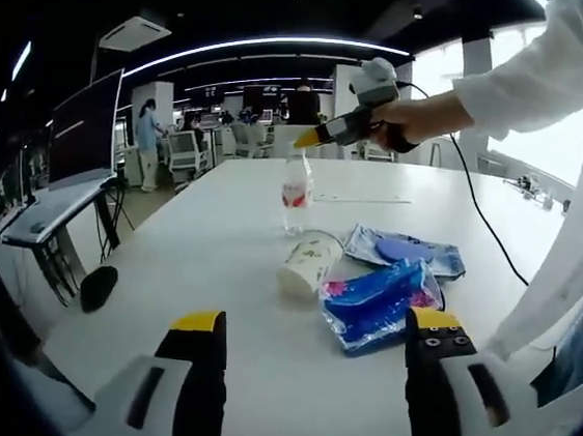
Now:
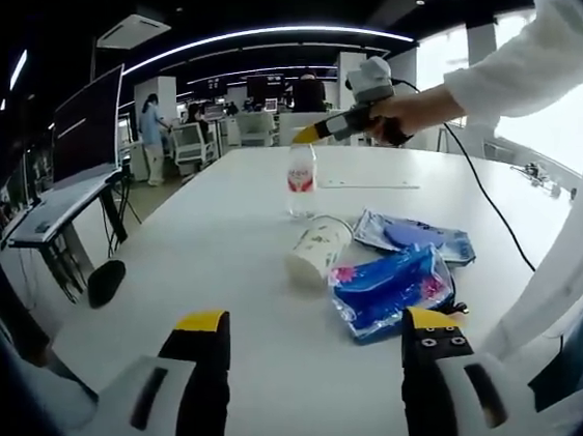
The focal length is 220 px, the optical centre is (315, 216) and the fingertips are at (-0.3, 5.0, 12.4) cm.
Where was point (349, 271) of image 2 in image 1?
[339, 285]
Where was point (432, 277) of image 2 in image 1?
[421, 291]
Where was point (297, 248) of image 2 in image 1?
[288, 261]
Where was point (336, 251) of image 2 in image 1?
[327, 265]
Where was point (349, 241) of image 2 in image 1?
[340, 256]
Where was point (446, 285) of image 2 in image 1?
[435, 299]
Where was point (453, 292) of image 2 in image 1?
[443, 306]
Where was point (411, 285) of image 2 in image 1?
[400, 299]
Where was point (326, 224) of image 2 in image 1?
[318, 238]
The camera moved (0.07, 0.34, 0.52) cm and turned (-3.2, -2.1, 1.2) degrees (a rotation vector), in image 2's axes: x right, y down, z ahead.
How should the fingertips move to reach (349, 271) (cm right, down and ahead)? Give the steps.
In image 1: (339, 285)
Lens distortion: small
Without the rotation = (339, 285) rotated by (3.2, 2.1, -1.2) degrees = (348, 271)
Parallax in x = 348 - 349 = -1 px, too small to triangulate
Estimated depth: about 28.5 cm
Right of the camera: about 4.4 cm
Down from the camera: about 7.4 cm
Offset = (right, down, depth) - fingertips = (4.4, 7.4, 28.5) - (-0.3, 5.0, 12.4) = (4.7, 2.4, 16.1) cm
Between the fingers? no
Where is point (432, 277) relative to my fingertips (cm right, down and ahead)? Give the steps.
In image 1: (421, 291)
Lens distortion: too large to triangulate
Estimated depth: about 23.3 cm
Right of the camera: about 14.1 cm
Down from the camera: about 7.4 cm
Offset = (right, down, depth) - fingertips = (14.1, 7.4, 23.3) - (-0.3, 5.0, 12.4) = (14.4, 2.4, 10.9) cm
Between the fingers? no
